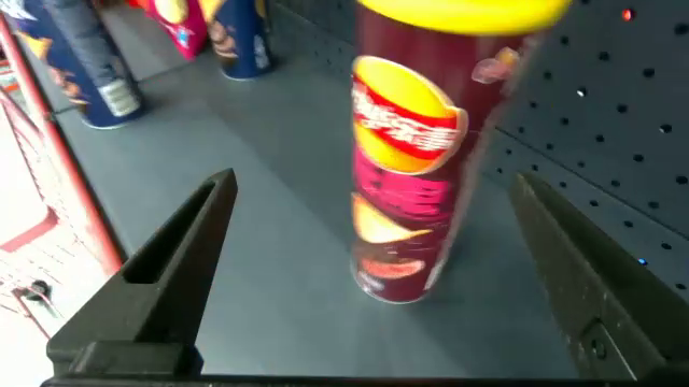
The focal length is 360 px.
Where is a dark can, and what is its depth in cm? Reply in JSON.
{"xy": [238, 23], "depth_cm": 36.8}
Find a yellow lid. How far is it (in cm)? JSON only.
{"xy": [458, 16], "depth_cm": 9.6}
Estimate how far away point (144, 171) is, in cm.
32.8
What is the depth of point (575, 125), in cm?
25.1
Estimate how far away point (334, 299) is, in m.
0.253
